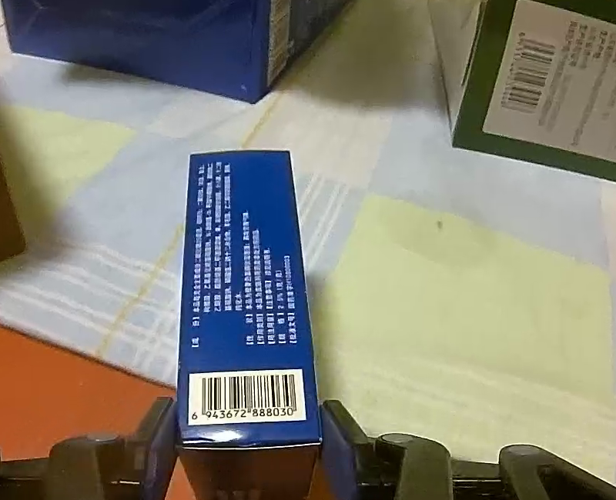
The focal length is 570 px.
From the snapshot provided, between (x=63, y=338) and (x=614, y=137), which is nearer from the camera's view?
(x=63, y=338)

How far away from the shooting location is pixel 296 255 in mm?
162

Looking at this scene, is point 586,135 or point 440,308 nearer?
point 440,308

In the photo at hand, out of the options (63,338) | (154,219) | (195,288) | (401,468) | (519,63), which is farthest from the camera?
(519,63)

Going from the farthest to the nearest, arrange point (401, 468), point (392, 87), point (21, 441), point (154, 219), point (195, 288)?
1. point (392, 87)
2. point (154, 219)
3. point (21, 441)
4. point (195, 288)
5. point (401, 468)

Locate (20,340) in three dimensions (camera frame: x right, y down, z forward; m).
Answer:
(-0.126, 0.039, 0.229)

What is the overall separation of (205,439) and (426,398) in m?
0.13

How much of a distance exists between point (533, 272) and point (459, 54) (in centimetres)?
15.8

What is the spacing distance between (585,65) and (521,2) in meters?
0.06

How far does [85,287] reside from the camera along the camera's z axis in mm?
249

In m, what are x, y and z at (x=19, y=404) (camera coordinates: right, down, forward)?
(-0.116, 0.063, 0.207)

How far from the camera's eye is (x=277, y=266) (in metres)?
0.16

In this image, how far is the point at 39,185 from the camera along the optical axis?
11.66 inches

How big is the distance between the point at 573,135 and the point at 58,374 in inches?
12.64

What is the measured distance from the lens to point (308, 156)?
1.089ft

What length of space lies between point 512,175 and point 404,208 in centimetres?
8.7

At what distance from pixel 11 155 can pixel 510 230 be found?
294mm

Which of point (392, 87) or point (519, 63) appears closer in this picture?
point (519, 63)

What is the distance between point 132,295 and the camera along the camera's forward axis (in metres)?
0.25

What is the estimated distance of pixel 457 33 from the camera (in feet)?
1.19

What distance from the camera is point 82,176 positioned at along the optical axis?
0.995 ft

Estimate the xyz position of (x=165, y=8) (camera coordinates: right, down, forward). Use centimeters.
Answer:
(-8.6, -15.3, 33.1)

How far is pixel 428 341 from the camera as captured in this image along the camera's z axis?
247 millimetres
